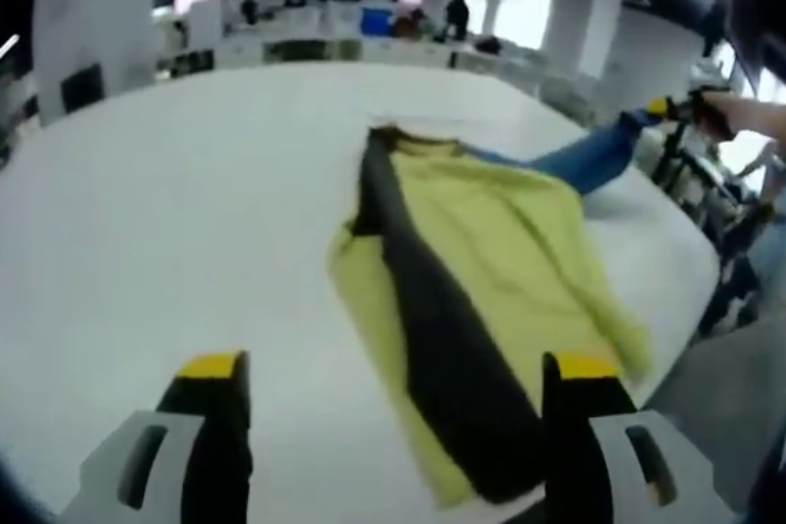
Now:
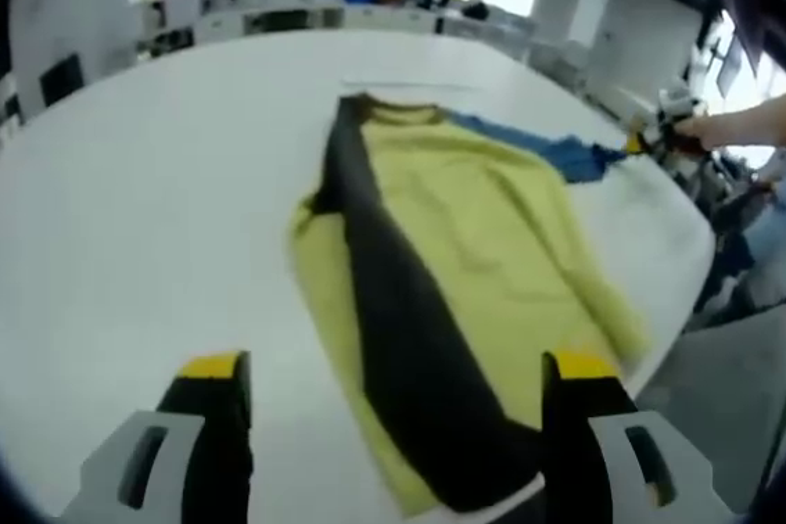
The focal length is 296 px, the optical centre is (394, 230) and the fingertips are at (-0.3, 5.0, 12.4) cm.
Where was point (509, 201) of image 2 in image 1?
[524, 226]
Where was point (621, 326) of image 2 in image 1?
[628, 339]
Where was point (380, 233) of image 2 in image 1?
[417, 253]
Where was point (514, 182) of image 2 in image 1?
[529, 209]
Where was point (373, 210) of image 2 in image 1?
[409, 233]
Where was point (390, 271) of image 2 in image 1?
[430, 288]
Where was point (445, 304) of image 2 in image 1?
[476, 314]
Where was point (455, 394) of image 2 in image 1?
[490, 391]
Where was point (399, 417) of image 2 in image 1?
[441, 416]
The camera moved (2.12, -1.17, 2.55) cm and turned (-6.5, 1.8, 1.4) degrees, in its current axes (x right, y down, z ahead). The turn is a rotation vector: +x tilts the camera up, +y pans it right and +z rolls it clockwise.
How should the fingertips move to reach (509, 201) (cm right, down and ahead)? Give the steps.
In image 1: (524, 226)
Lens distortion: too large to triangulate
Depth ≈ 29.6 cm
Right of the camera ≈ 12.2 cm
Down from the camera ≈ -3.1 cm
From the fingertips = (right, down, depth) - fingertips = (12.2, -3.1, 29.6) - (-0.3, 5.0, 12.4) = (12.5, -8.1, 17.2) cm
Between the fingers? no
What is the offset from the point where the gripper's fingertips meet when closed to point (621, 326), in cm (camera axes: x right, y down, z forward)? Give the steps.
In image 1: (628, 339)
Lens distortion: too large to triangulate
Depth ≈ 19.5 cm
Right of the camera ≈ 20.3 cm
Down from the camera ≈ 8.6 cm
From the fingertips = (right, down, depth) - fingertips = (20.3, 8.6, 19.5) - (-0.3, 5.0, 12.4) = (20.6, 3.6, 7.1) cm
Between the fingers? no
